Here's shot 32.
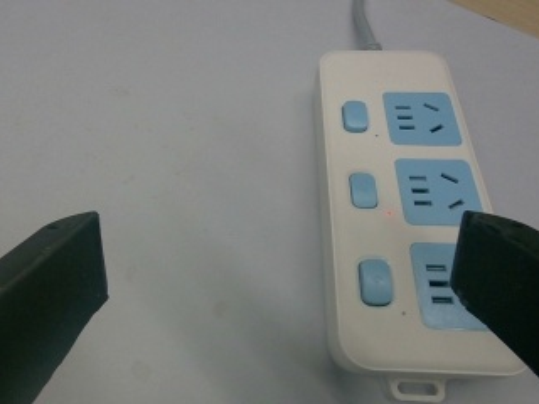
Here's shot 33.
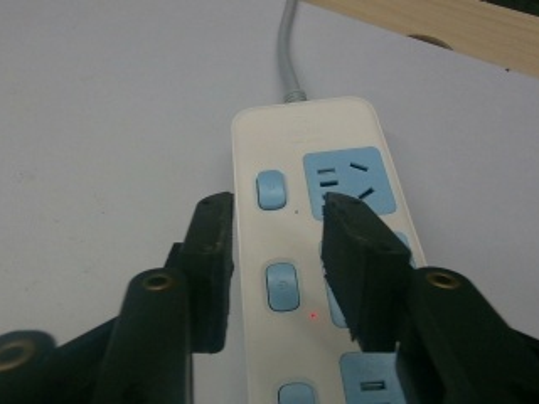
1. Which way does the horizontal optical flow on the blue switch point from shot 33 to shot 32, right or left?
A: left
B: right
B
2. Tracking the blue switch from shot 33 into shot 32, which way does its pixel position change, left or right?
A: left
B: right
B
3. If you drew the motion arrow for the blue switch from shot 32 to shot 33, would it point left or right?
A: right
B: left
B
